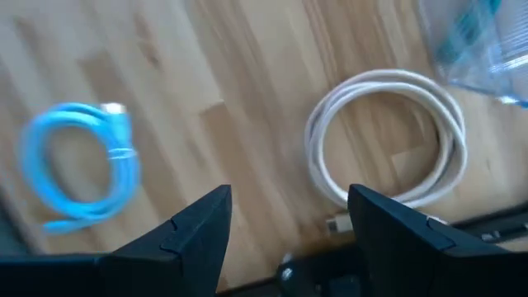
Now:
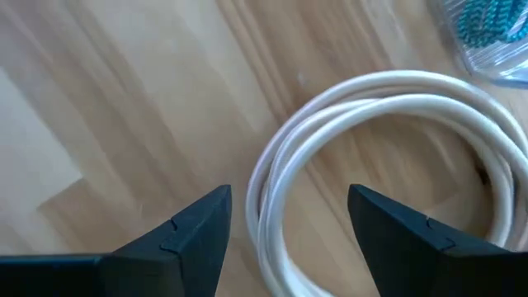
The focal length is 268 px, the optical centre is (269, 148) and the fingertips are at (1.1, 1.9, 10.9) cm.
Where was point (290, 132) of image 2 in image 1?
[333, 95]
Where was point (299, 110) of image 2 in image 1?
[341, 84]
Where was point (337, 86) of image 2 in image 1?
[363, 73]
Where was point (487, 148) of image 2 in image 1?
[441, 122]
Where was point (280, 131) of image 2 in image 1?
[329, 93]
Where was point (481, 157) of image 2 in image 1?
[437, 127]
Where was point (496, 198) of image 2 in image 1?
[440, 150]
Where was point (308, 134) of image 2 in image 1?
[341, 97]
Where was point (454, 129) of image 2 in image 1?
[423, 106]
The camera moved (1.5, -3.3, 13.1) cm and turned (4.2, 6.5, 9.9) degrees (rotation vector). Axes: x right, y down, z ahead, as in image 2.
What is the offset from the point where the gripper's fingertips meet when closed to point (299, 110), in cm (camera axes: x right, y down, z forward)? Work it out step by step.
Same point in image 1: (341, 84)
Lens distortion: small, but there's too little parallax to triangulate reliably
Depth ≈ 12.9 cm
Right of the camera = (x - centre x) * depth / focal length = (299 - 269) * 12.9 / 268 = 1.4 cm
Down from the camera = (y - centre y) * depth / focal length = (110 - 148) * 12.9 / 268 = -1.8 cm
Offset = (right, down, depth) - fingertips = (1.4, -1.8, 12.9) - (1.1, 1.9, 10.9) = (0.3, -3.7, 2.0) cm
Between the fingers? no
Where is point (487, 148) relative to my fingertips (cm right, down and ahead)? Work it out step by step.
Same point in image 1: (441, 122)
Lens distortion: small
Corrected for the turn = (441, 122) rotated by (-4.2, -6.5, -9.9) degrees = (395, 118)
Disparity in x = 395 - 487 = -92 px
Pixels from centre = 395 - 269 = 126 px
Depth = (focal length * move right - pixels from centre * move ahead) / disparity = (268 * 1.5 - 126 * 13.1) / (-92) = (402 - 1650.6) / (-92) = -1248.6 / (-92) = 13.6 cm
Right of the camera = (x - centre x) * depth / focal length = (487 - 269) * 13.6 / 268 = 11.1 cm
Down from the camera = (y - centre y) * depth / focal length = (148 - 148) * 13.6 / 268 = 0.0 cm
Offset = (right, down, depth) - fingertips = (11.1, 0.0, 13.6) - (1.1, 1.9, 10.9) = (10.0, -1.9, 2.7) cm
Between the fingers? no
